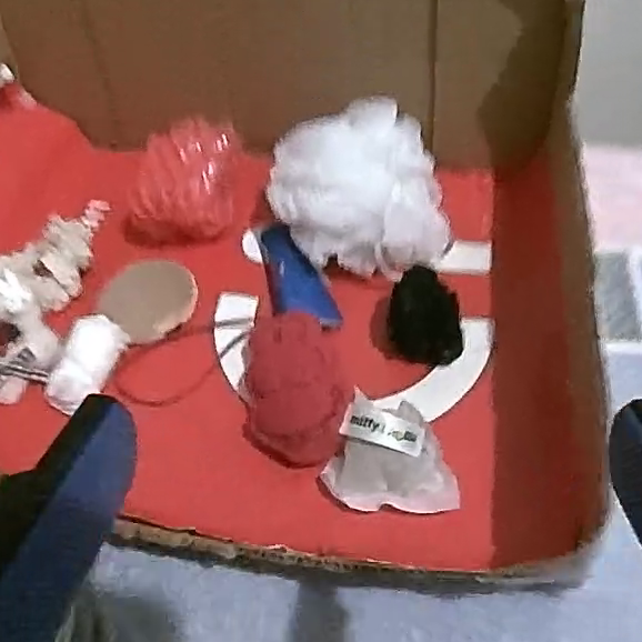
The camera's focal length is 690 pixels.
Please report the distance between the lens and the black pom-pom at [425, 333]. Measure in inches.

11.8 in

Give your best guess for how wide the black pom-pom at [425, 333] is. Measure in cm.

3.2 cm

